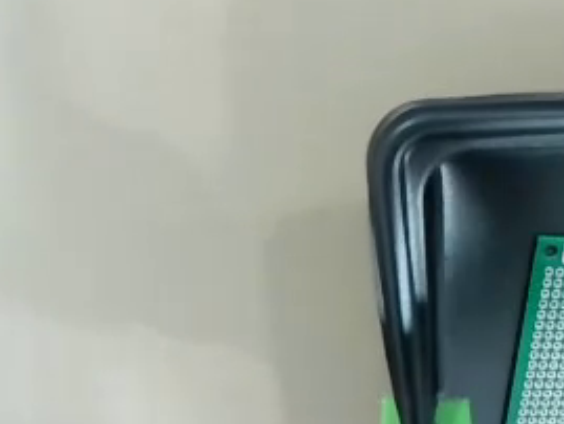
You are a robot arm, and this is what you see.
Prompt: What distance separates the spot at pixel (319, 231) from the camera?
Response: 15.9 cm

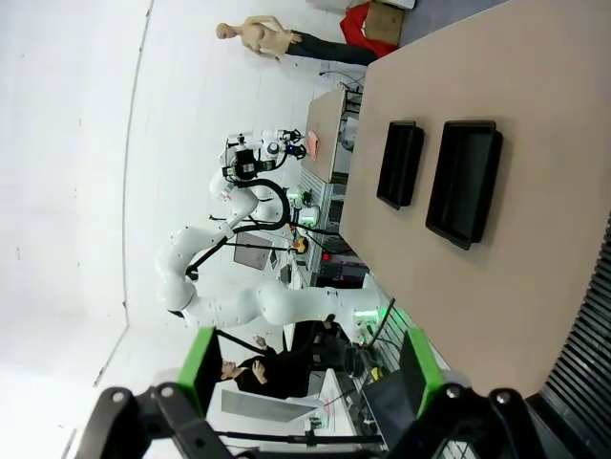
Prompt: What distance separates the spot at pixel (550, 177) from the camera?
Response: 33.9 cm

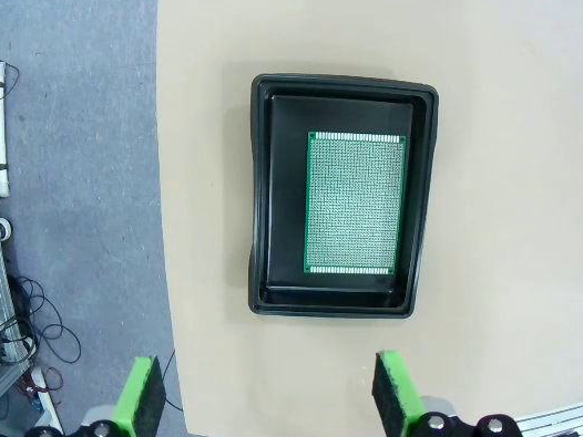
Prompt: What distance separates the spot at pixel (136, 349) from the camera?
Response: 136.8 cm

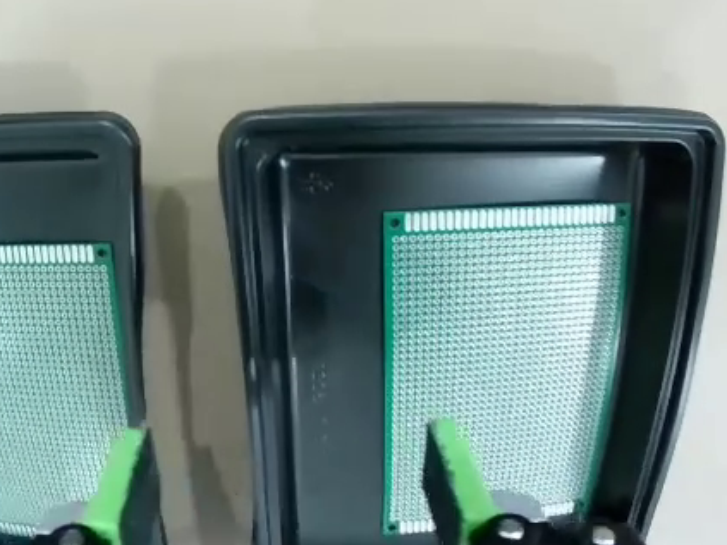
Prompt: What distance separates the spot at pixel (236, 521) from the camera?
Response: 19.9 cm

